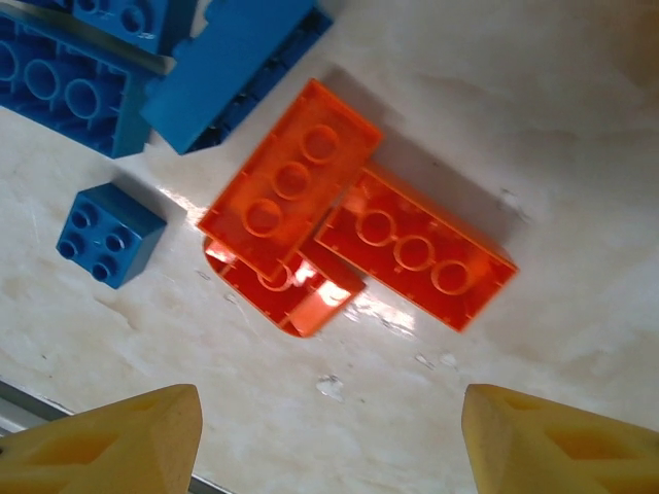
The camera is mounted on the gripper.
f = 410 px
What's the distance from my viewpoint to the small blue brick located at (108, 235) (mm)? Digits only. 160
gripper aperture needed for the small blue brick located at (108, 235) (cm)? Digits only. 3.8
